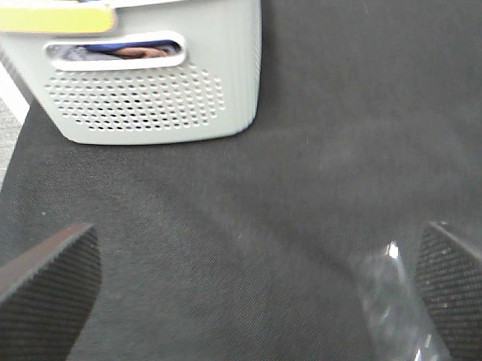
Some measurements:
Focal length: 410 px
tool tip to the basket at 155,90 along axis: 288 millimetres
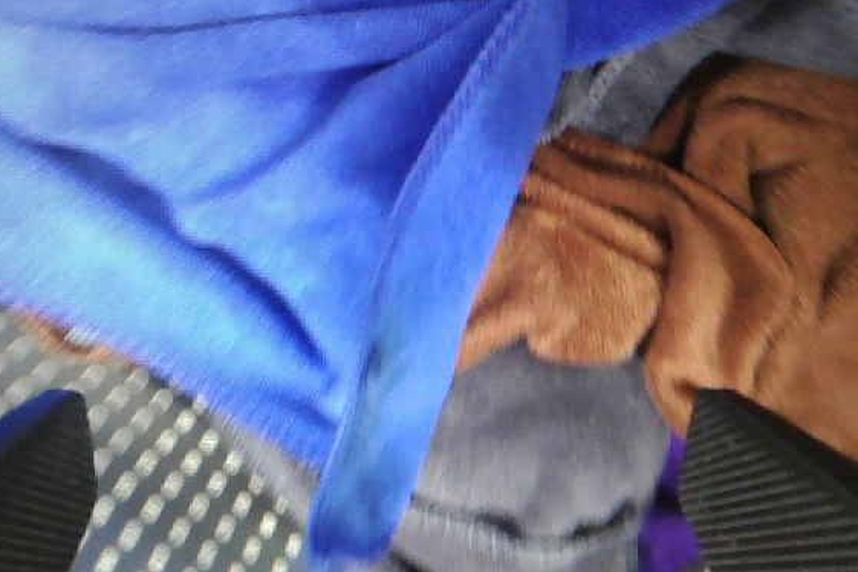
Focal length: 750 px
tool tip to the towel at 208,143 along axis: 77 millimetres
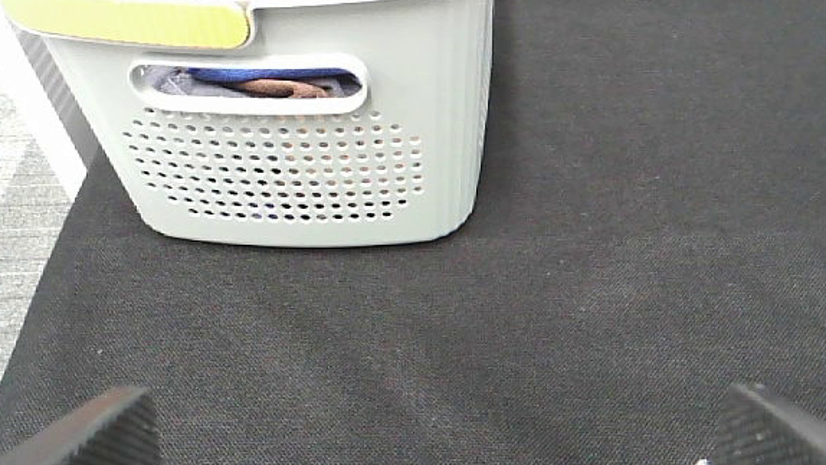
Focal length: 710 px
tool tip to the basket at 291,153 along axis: 294 millimetres
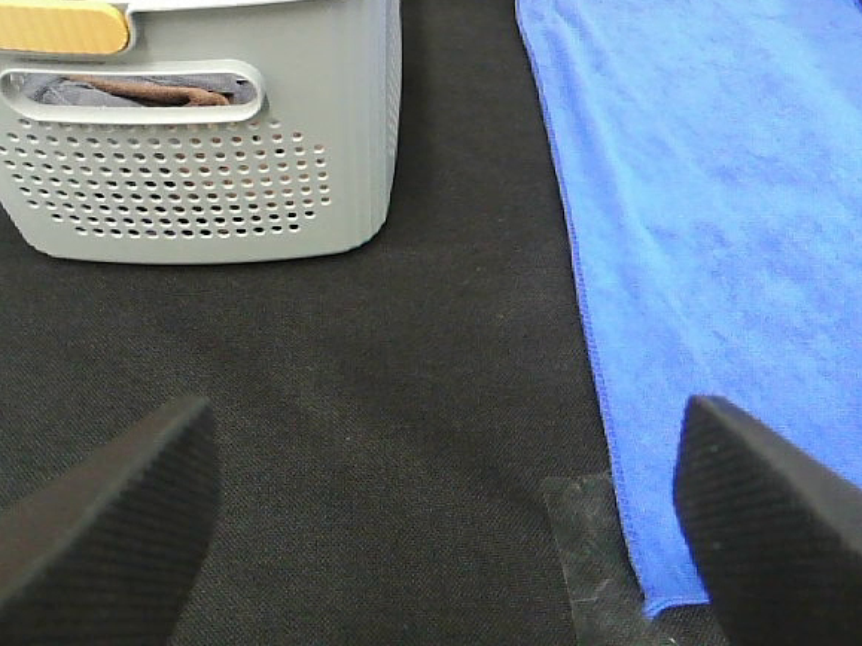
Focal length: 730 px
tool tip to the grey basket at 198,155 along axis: 285 millimetres
